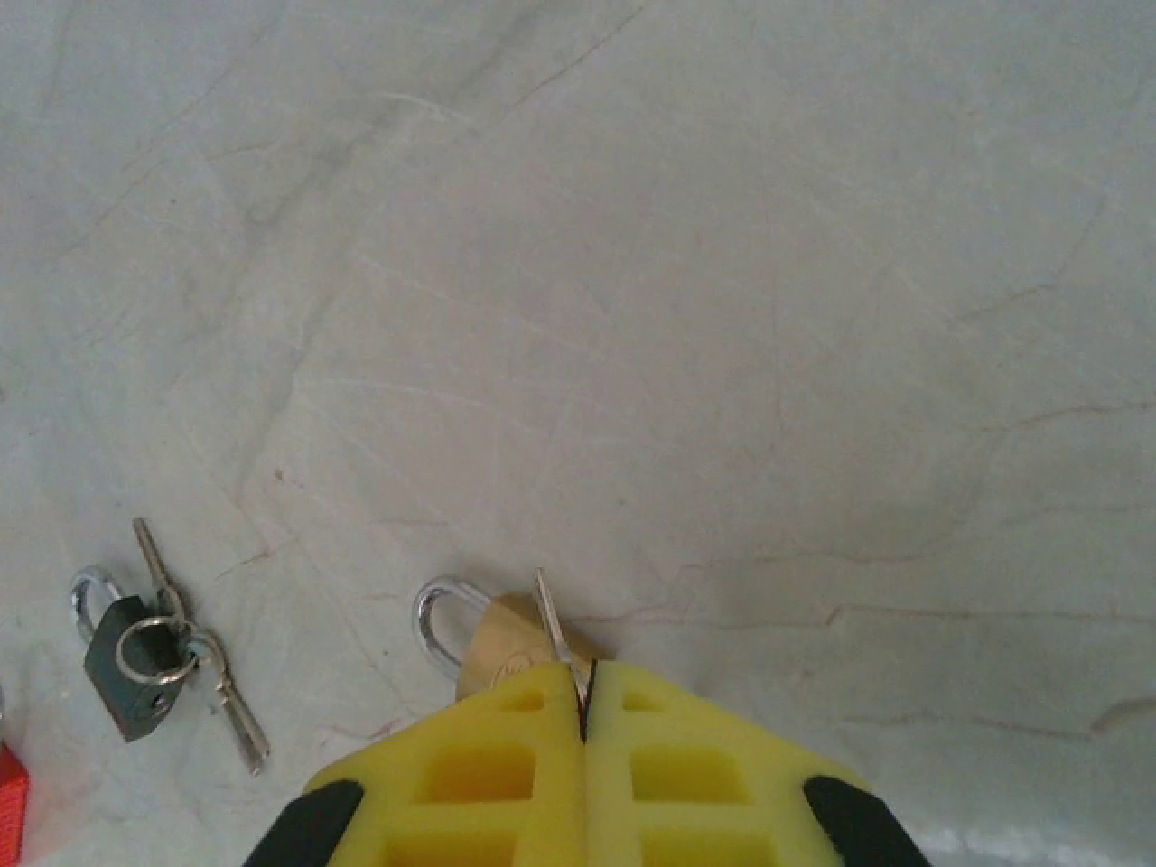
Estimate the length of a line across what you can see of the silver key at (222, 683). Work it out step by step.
Actual size ≈ 4.1 cm
Edge pixels: (195, 628), (263, 764)
Apparent size = √((263 - 195)² + (764 - 628)²) = 152 px
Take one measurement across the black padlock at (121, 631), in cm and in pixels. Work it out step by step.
Actual size ≈ 5.1 cm
Edge pixels: (87, 567), (166, 714)
Apparent size = √((166 - 87)² + (714 - 567)²) = 167 px
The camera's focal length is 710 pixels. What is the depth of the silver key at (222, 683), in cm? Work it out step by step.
Depth = focal length · actual size / apparent size = 710 · 4.1 / 152 = 19.2 cm
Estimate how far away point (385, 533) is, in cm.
15.8
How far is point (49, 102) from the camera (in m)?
0.22
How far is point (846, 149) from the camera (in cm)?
10.4
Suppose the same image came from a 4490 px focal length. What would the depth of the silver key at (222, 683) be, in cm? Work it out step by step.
Depth = focal length · actual size / apparent size = 4490 · 4.1 / 152 = 121.1 cm
